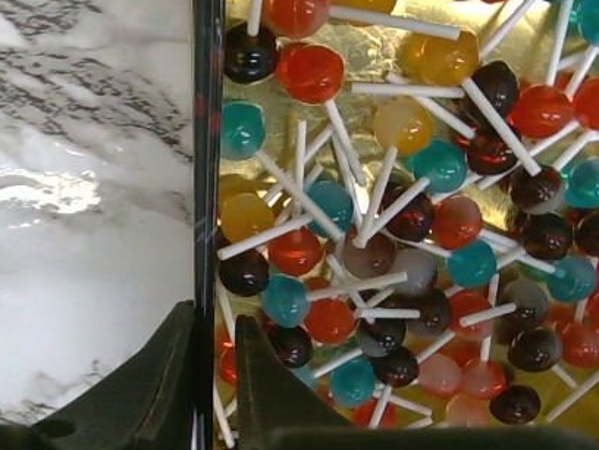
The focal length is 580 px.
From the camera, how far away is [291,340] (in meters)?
0.17

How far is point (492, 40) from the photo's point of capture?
15.5 cm

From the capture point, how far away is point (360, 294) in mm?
172

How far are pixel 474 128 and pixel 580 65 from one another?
1.25 inches

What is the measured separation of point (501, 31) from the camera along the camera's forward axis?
0.15 metres

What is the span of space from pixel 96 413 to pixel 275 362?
35 mm

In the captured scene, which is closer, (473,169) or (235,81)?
(235,81)

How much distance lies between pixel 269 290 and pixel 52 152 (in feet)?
0.23

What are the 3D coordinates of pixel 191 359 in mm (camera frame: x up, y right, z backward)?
(-29, -23, -119)

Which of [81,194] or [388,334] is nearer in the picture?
[81,194]

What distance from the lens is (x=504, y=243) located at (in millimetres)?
179

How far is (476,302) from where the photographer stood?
0.18 m

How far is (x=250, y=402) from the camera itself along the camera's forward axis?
0.09m

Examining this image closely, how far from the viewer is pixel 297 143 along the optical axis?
0.517 ft

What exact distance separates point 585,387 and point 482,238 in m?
0.07

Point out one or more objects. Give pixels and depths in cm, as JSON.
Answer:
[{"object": "lollipop tin", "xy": [206, 118], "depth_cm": 13.6}]

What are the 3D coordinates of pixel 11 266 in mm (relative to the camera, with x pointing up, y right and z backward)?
(-12, -83, -158)

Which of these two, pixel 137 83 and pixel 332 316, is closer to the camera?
pixel 137 83
